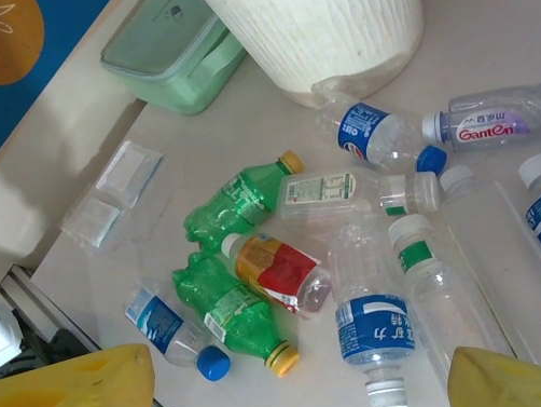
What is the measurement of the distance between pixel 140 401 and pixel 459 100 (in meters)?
0.410

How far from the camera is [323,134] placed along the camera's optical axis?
49.3cm

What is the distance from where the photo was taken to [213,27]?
63.3 cm

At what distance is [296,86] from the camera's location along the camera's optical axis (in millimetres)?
534

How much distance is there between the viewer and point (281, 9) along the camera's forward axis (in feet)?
1.362

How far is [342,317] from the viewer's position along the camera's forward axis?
362 mm

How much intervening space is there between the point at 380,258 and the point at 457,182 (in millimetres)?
100

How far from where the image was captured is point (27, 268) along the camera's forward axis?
0.757 meters

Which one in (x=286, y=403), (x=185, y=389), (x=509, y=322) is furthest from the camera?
(x=185, y=389)

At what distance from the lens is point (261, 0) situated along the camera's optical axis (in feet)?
1.344

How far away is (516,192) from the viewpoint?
384 mm

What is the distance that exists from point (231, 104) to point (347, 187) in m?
0.313

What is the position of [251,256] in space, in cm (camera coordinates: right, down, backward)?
(-1.9, 5.4, -43.7)

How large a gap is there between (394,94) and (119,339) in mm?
471

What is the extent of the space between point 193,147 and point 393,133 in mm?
334

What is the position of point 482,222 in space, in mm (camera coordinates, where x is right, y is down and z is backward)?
(178, 16, -345)

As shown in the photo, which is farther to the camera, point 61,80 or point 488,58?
point 61,80

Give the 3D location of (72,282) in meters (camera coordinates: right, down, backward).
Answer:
(-0.301, 0.120, -0.658)

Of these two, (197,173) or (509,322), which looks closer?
(509,322)

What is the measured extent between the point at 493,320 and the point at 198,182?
430 mm

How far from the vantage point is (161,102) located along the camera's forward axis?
714 millimetres

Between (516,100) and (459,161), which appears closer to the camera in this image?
(516,100)

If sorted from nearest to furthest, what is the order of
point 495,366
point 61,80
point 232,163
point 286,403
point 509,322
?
point 495,366 < point 509,322 < point 286,403 < point 232,163 < point 61,80
